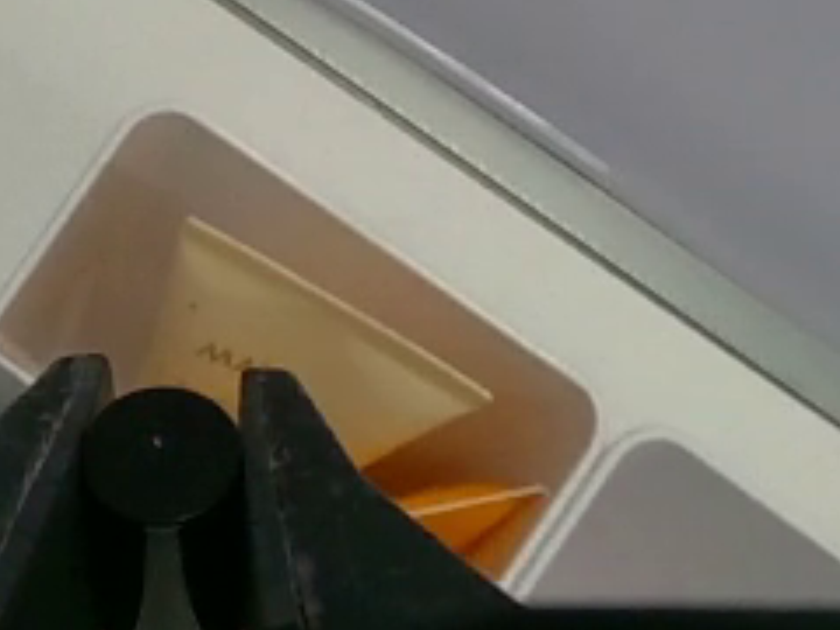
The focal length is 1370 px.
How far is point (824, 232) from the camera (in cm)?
40.0
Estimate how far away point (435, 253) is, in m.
0.392
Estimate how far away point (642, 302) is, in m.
0.403
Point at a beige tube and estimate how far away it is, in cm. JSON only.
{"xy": [236, 313], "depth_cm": 22.0}
